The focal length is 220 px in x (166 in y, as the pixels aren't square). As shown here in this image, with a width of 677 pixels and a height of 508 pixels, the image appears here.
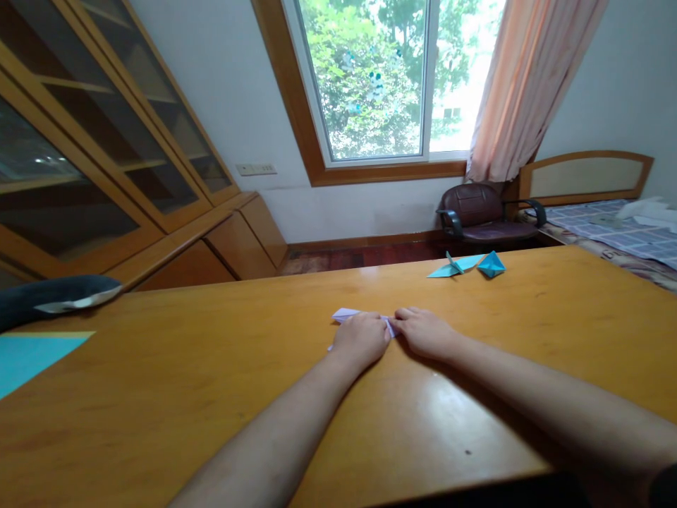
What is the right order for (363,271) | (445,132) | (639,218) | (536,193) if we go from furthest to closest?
(445,132), (536,193), (639,218), (363,271)

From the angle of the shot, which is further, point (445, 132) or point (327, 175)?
point (445, 132)

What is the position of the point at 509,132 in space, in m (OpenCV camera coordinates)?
(1.077, -1.038, 1.205)

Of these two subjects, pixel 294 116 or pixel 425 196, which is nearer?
pixel 294 116

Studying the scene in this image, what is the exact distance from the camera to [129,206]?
97.1 centimetres

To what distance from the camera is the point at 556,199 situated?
4.892 feet

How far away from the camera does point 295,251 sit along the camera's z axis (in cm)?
213.0

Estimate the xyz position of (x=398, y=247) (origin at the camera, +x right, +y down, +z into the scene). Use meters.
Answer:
(0.534, -0.077, 1.901)

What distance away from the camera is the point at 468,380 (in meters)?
0.273

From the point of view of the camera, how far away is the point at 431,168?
4.897 feet

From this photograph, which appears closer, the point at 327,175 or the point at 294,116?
the point at 294,116

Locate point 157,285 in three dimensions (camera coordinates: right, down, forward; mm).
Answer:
(-585, 138, 876)

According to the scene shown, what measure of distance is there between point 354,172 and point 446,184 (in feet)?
2.354

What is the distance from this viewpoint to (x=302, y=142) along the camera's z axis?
149.9cm

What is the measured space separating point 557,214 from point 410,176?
115.1 centimetres

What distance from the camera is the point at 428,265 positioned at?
58.9cm

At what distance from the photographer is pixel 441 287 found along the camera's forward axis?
50.5 cm

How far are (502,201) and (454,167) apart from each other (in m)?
0.517

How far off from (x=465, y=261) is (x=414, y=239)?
1.422 meters

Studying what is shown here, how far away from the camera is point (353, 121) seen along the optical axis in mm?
4618

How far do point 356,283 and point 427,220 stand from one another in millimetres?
1545

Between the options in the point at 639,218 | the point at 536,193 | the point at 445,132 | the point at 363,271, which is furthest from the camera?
the point at 445,132

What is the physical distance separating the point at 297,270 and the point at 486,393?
1.709 meters
